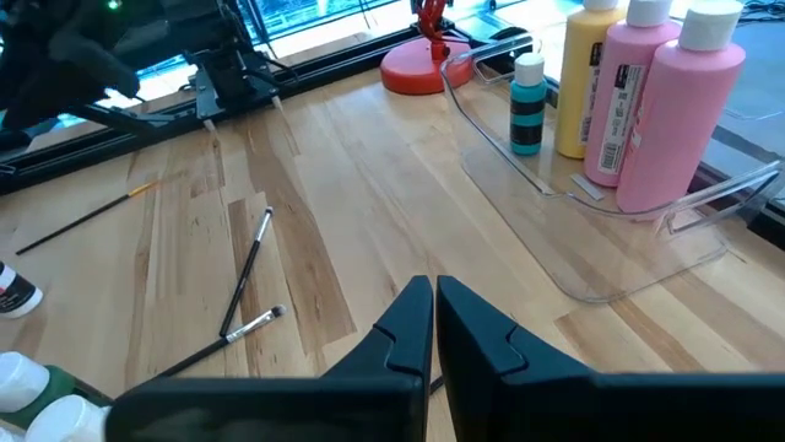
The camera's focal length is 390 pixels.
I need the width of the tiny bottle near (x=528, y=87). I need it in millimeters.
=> 32 mm
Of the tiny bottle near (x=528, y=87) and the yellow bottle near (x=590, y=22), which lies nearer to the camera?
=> The yellow bottle
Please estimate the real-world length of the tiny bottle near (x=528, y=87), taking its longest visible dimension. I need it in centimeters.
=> 10.2 cm
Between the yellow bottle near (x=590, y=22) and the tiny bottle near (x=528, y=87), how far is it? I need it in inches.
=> 2.9 in
